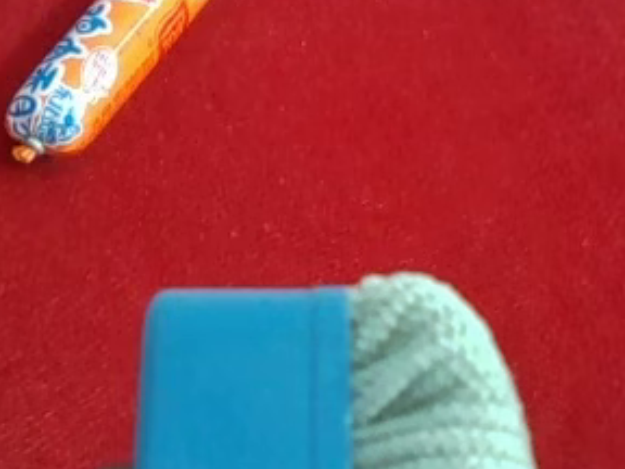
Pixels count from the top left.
If you measured straight from the point at (550, 113) to the point at (404, 127) with a ruler, what would you get in centimeters? Tell me briefly.
7.5 centimeters or so.
Compute the depth of the point at (150, 459) in camera coordinates. (Unit: centimeters) Tell me briefly.
Maybe 8.5 centimeters.
Estimate the distance from the camera to the point at (467, 437). (Unit: centimeters) Tell me briefly.
Close to 8.5 centimeters.
Which object has the greater depth, the point at (441, 187) or the point at (14, 428)? Tell me briefly.
I think the point at (441, 187).
How far from the point at (508, 435) is the point at (150, 459) in centimeters? Tell me briefly.
2.3 centimeters or so.
From the camera's point of view, is the point at (508, 435) more than 20 centimeters away? Reply YES or NO.
NO
What is the distance between the camera and the point at (404, 127) in centimeters? Tell me briefly.
Depth: 50.9 centimeters.
